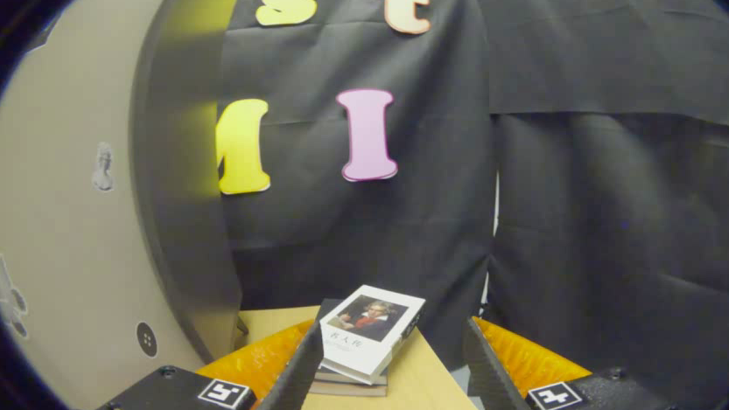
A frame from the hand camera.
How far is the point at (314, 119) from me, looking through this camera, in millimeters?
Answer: Around 649 mm.
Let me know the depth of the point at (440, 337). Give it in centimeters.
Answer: About 82.3 cm.
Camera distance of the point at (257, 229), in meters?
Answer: The camera is 0.639 m from the point at (257, 229).
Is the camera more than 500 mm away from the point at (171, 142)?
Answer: No.
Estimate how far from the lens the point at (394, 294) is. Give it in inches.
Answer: Looks like 19.0 in.
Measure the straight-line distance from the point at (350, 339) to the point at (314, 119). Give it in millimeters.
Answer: Estimated: 548 mm.
